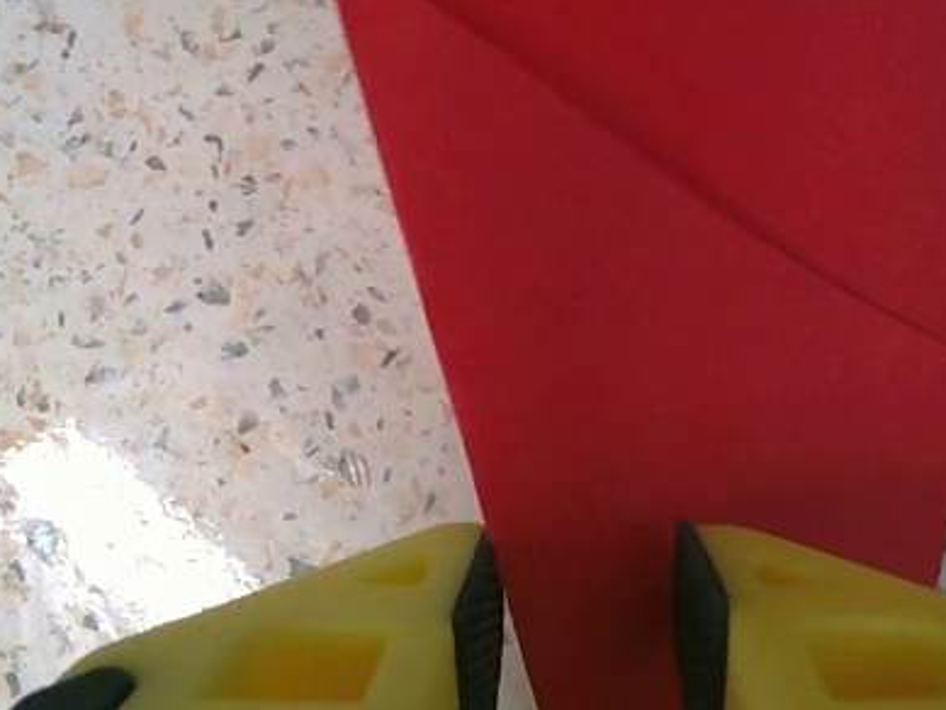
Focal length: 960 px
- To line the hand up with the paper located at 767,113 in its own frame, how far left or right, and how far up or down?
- right: 23 mm and up: 30 mm
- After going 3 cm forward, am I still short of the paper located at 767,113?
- yes
